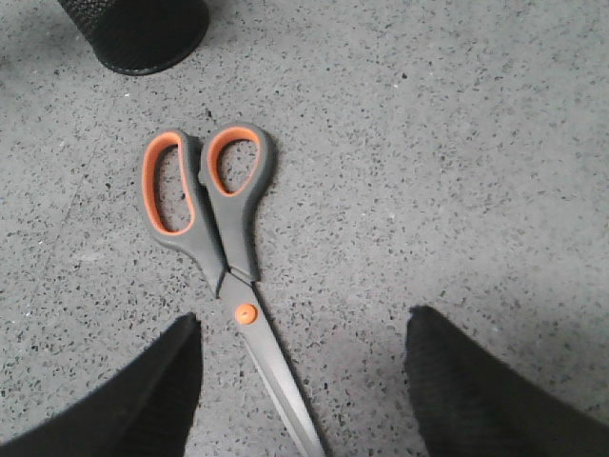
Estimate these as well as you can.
Length of the straight line joining the surface at (x=488, y=178) and the surface at (x=389, y=387)? In centimetres, please. Number only.
Answer: 11.5
Next: the surface at (x=181, y=360) or the surface at (x=47, y=86), which is closer to the camera?
Answer: surface at (x=181, y=360)
Need the closer of the surface at (x=389, y=387) and the surface at (x=520, y=183) to the camera.
Answer: surface at (x=389, y=387)
